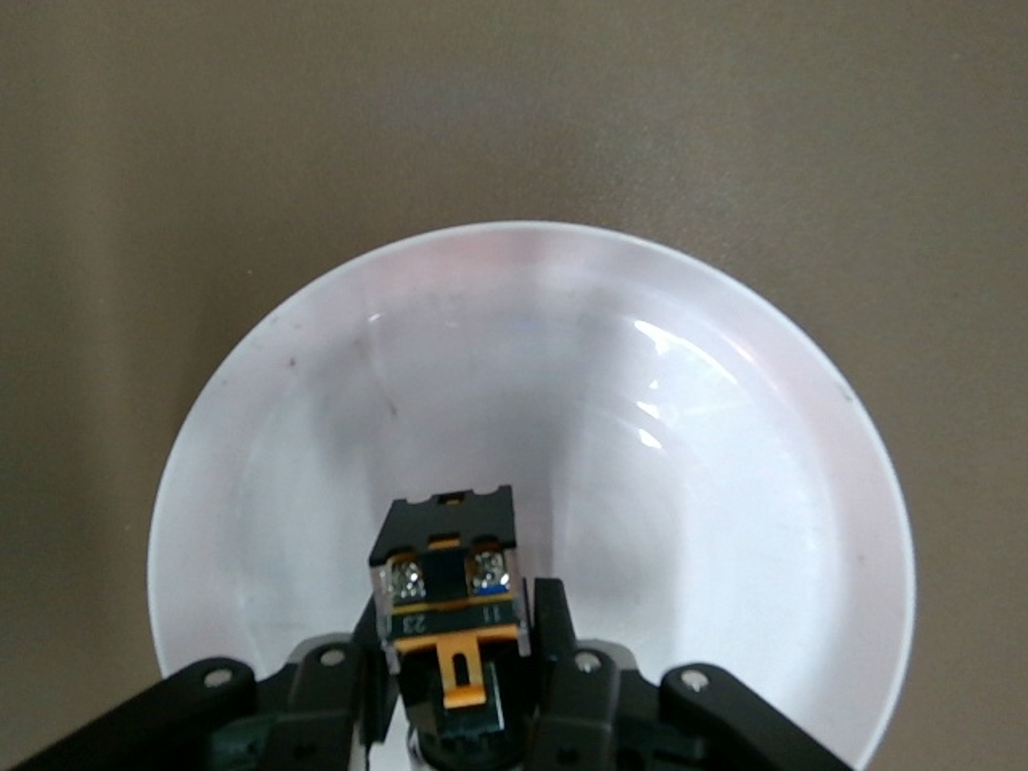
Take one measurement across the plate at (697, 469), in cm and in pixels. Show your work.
Real span ≈ 17.1 cm
Opposite edges: (186, 423), (907, 522)
Span in the image = sqrt((907 - 186)^2 + (522 - 423)^2) = 728 px
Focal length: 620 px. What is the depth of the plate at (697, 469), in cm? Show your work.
Depth = focal length * real span / span in the image = 620 * 17.1 / 728 = 14.6 cm
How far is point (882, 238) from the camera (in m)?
0.153
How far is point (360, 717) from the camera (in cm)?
10.3
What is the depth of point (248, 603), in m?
0.167
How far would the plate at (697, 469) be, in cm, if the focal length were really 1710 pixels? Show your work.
Depth = focal length * real span / span in the image = 1710 * 17.1 / 728 = 40.2 cm
